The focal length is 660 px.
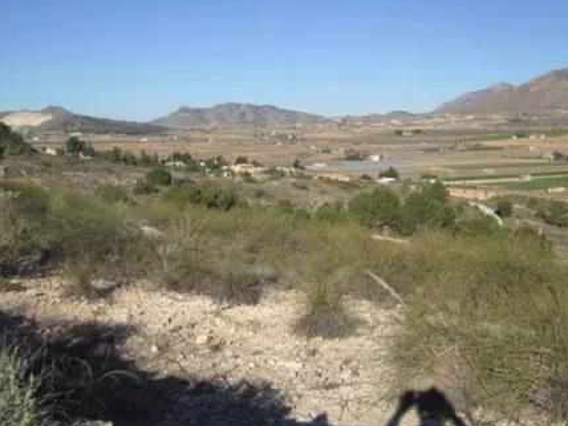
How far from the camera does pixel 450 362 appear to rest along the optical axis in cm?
628

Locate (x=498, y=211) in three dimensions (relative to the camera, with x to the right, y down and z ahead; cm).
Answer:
(1447, -8, 4414)

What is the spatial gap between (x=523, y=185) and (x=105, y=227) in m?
70.1

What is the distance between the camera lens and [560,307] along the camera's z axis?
6.37m

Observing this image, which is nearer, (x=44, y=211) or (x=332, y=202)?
(x=44, y=211)

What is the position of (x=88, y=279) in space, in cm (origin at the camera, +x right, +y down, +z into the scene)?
(-275, 94, 925)

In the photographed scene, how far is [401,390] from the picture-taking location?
632cm

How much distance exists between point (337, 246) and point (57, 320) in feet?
17.2

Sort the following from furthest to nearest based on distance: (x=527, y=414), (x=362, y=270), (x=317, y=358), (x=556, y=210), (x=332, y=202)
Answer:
1. (x=556, y=210)
2. (x=332, y=202)
3. (x=362, y=270)
4. (x=317, y=358)
5. (x=527, y=414)

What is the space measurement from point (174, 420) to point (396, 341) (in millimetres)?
2371

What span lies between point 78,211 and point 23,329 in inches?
189

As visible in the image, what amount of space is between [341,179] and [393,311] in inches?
2020

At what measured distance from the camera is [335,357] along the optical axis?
7706 mm

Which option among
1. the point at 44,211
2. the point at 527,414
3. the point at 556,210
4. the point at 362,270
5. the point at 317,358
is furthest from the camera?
the point at 556,210

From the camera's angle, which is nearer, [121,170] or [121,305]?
[121,305]

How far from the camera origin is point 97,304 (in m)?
8.75

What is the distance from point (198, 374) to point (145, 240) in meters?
4.49

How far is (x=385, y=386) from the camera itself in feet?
21.4

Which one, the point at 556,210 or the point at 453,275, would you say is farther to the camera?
the point at 556,210

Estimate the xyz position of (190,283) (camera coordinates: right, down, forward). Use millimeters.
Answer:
(-1418, 1068, 9949)

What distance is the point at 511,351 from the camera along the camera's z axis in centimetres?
607

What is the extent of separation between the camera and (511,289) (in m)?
7.78

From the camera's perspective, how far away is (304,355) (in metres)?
7.75
